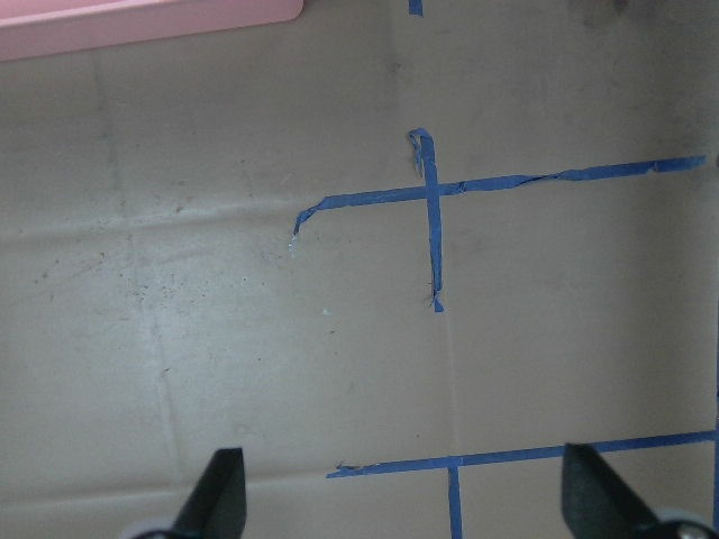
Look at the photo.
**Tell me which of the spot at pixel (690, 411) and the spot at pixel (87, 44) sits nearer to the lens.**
The spot at pixel (87, 44).

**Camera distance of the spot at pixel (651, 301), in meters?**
0.441 m.

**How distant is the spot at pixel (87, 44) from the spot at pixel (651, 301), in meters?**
0.494 m.

